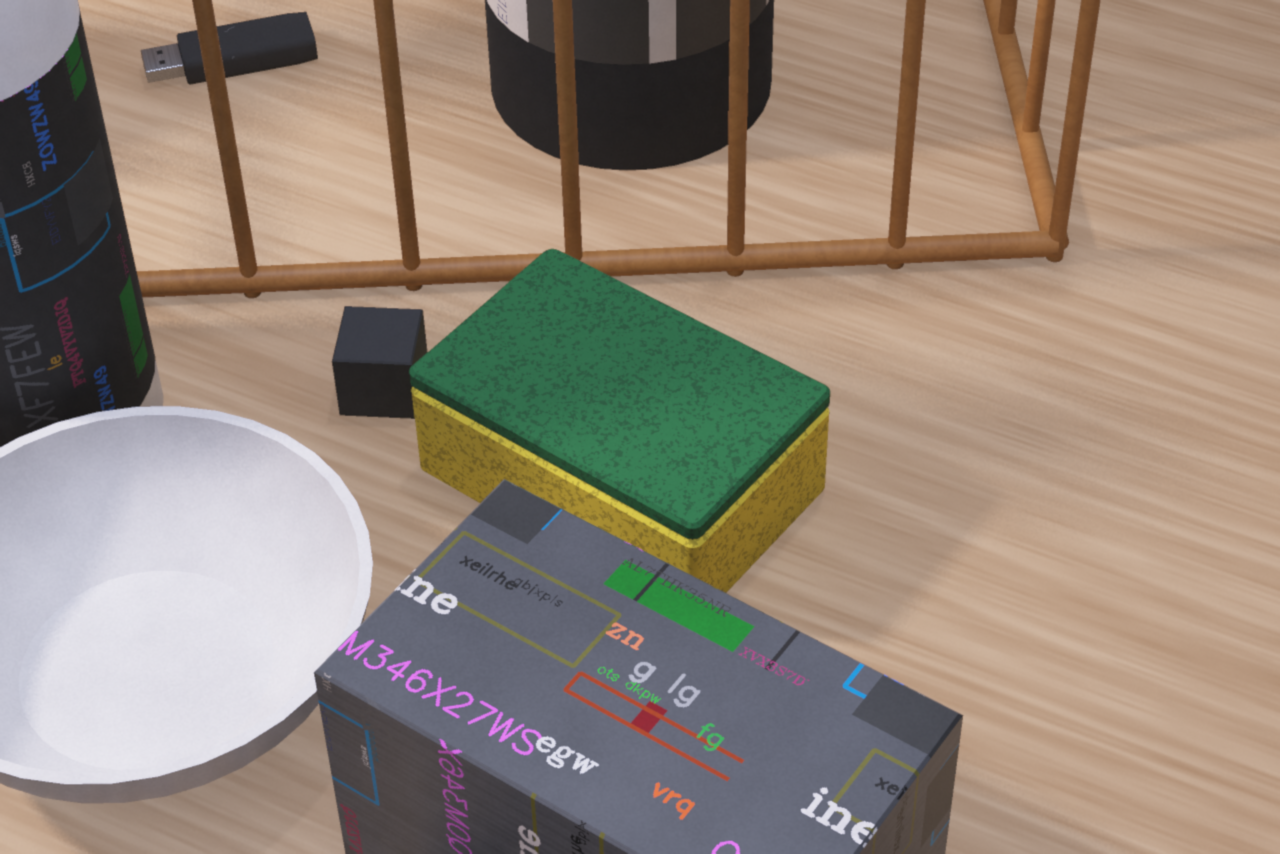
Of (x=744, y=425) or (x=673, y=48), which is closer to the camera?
(x=744, y=425)

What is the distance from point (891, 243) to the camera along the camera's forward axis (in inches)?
27.82

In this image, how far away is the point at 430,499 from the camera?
0.653 metres

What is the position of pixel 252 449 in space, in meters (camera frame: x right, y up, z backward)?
(-0.098, -0.006, -0.625)

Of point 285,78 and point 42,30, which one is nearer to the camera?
point 42,30

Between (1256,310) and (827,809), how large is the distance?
0.883ft

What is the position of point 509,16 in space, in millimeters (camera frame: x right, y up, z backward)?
(-38, 120, -725)

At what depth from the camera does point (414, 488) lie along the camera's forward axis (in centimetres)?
65.6

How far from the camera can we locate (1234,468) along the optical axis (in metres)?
0.657

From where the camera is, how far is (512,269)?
0.705 m

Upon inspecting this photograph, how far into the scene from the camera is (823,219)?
729 millimetres

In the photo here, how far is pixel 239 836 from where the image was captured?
580mm

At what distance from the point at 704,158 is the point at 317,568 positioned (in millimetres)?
203

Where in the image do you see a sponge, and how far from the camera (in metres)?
(623, 418), 0.620 metres

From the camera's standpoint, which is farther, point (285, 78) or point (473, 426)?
point (285, 78)

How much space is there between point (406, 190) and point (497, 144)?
7.8 cm

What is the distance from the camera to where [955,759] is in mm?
521

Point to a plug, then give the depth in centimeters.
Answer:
[237, 48], 77.4 centimeters

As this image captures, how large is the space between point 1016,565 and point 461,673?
0.177m
